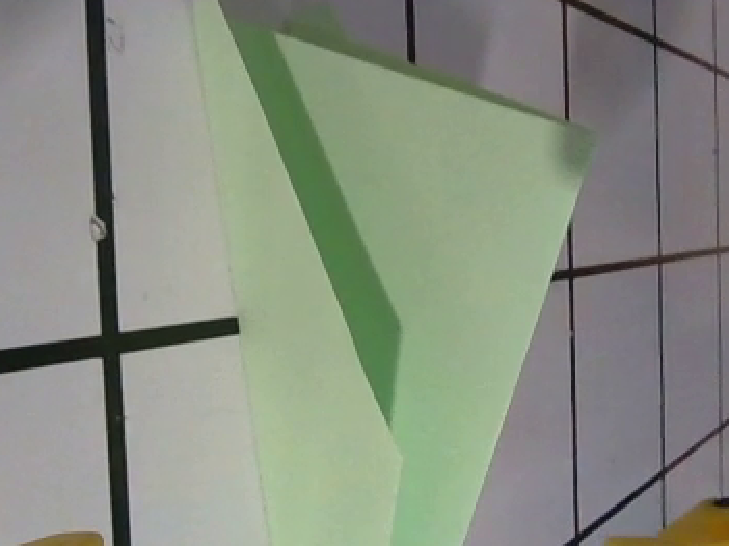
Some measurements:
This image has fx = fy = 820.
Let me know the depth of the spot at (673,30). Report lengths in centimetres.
It's roughly 40.0 centimetres from the lens.
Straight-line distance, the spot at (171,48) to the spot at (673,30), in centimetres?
The distance is about 31.5 centimetres.
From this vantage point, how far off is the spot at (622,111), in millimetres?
Roughly 345 millimetres.
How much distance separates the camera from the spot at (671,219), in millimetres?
The camera is 398 millimetres from the spot at (671,219).
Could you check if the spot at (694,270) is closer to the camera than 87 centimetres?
Yes.
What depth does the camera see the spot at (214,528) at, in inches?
About 6.6 inches.
